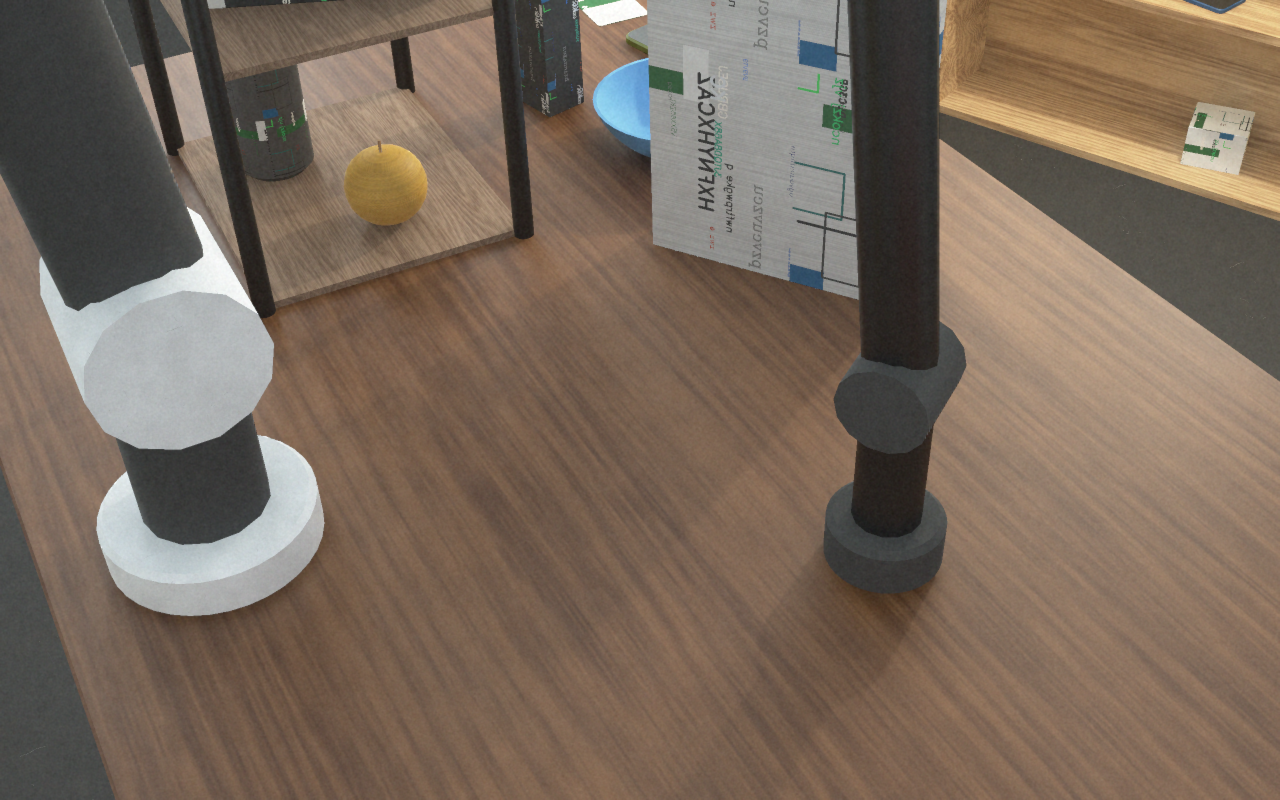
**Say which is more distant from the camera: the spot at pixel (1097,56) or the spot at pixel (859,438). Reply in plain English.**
Ranking the spot at pixel (1097,56) and the spot at pixel (859,438) by depth, the farther comes out as the spot at pixel (1097,56).

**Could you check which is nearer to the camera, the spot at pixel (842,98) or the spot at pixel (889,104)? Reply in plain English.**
Between the spot at pixel (842,98) and the spot at pixel (889,104), the one more in the foreground is the spot at pixel (889,104).

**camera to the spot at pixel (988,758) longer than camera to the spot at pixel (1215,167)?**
No

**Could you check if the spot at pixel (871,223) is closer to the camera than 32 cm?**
No

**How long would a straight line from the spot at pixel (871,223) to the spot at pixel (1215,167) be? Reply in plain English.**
A straight line from the spot at pixel (871,223) to the spot at pixel (1215,167) would be 215.2 cm long.

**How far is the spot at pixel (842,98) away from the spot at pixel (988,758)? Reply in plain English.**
The estimated distance from the spot at pixel (988,758) to the spot at pixel (842,98) is 44.8 cm.

